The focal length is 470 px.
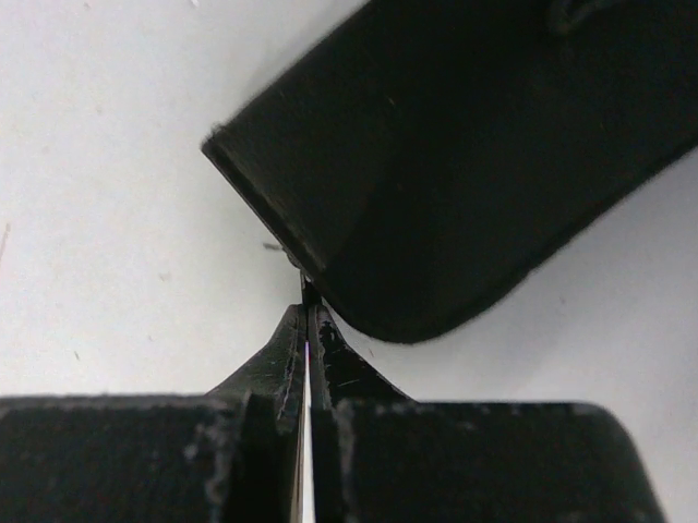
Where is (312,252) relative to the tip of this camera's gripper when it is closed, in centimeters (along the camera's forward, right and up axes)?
(0.1, 0.1, 2.1)

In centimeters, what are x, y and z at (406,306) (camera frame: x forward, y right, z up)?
(15.4, 1.8, -1.5)

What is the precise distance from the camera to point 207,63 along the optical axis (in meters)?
0.155

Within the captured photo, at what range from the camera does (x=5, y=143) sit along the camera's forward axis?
0.153 metres

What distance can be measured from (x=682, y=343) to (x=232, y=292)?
14.8 cm

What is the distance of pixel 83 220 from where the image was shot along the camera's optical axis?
0.503 ft

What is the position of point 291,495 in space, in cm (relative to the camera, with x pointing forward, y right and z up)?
(6.0, -0.8, -3.1)

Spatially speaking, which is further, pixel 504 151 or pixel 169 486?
pixel 504 151

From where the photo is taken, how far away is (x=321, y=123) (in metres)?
0.150

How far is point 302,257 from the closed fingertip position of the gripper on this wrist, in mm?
19

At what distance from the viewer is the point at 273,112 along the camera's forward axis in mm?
149

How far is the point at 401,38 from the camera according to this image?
15.1 centimetres

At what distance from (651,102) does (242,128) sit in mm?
129

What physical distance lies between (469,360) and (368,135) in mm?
80

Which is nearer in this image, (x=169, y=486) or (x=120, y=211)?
(x=169, y=486)

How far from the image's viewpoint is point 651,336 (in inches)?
6.30

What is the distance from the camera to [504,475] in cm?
3.2

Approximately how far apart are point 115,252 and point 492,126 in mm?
131

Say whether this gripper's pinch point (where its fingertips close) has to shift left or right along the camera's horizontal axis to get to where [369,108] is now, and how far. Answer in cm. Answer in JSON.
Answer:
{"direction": "right", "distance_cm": 1.9}

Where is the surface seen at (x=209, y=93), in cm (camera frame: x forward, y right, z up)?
(15.5, -4.7, 5.7)

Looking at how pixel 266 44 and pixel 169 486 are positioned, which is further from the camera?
pixel 266 44

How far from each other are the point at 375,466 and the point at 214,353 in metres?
0.133

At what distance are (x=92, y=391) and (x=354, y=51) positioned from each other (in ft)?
0.471

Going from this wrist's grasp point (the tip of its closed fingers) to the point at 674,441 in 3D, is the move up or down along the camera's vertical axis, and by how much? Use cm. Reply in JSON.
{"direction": "down", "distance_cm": 4.1}

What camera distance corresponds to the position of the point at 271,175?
0.486ft
